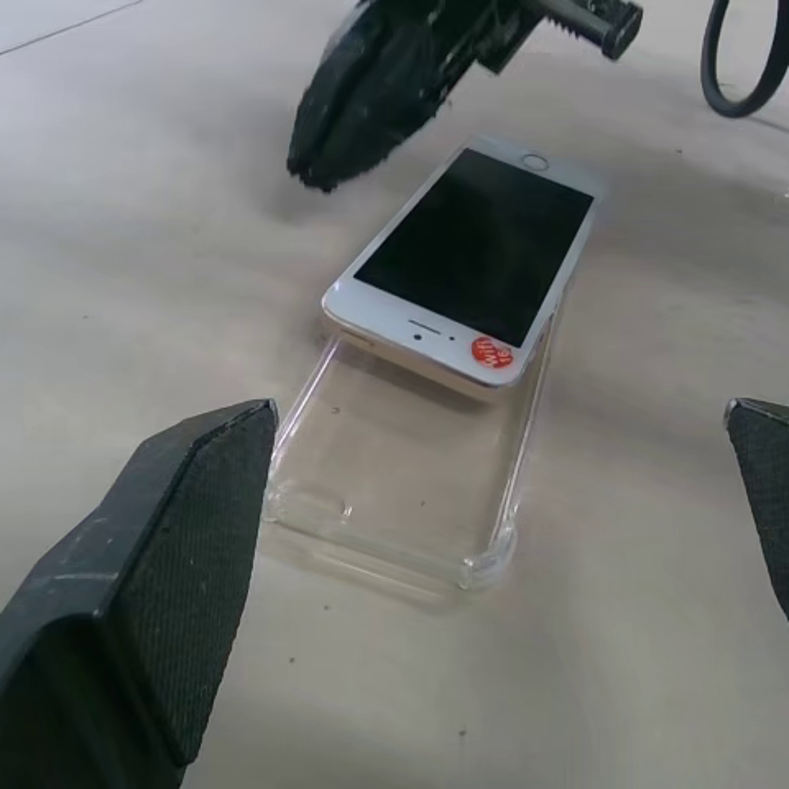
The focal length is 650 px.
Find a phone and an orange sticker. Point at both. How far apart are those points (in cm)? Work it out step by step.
Phone: pixel (451, 295), depth ≈ 18.0 cm
Orange sticker: pixel (490, 354), depth ≈ 16.7 cm
Gap across the image ≈ 2.0 cm
Depth gap = 18.0 − 16.7 = 1.3 cm
Straight-line distance = √(gap across the image² + depth gap²) = √(2.0² + 1.3²) = 2.4 cm
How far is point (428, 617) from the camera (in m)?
0.130
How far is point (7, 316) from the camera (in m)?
0.161
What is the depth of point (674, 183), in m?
0.275
